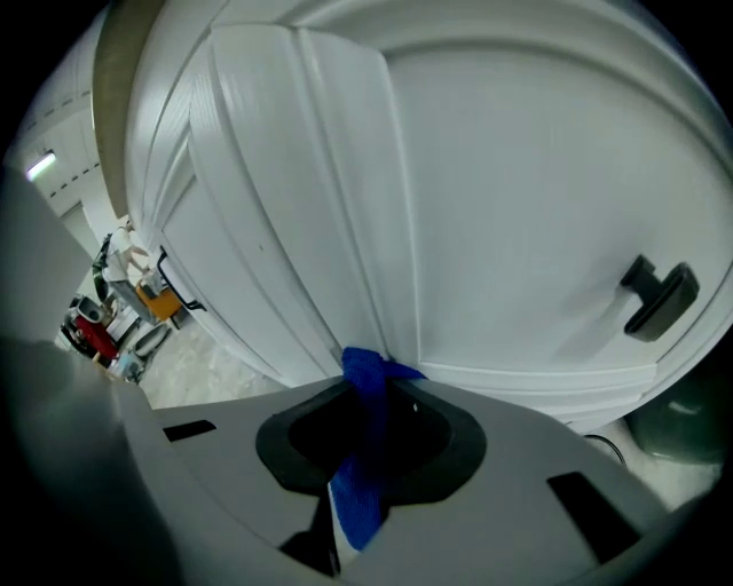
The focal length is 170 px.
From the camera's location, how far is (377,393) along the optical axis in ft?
0.291

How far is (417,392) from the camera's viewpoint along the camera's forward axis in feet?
0.252

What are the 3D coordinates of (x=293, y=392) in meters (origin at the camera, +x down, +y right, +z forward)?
(0.050, -0.038, 0.075)

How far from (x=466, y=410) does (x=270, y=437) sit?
0.074 metres

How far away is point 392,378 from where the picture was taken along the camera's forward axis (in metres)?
0.094

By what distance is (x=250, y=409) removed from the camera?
0.176ft

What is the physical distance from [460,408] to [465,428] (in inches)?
0.49

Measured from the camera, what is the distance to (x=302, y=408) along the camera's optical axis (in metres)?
0.061

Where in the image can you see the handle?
(654, 299)

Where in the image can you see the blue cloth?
[361,486]

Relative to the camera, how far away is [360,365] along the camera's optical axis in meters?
0.095

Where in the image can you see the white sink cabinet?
[515,172]

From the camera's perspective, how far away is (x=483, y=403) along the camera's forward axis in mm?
60

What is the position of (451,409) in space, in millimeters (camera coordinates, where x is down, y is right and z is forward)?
(48, 33, 59)

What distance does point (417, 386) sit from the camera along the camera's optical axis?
83 millimetres
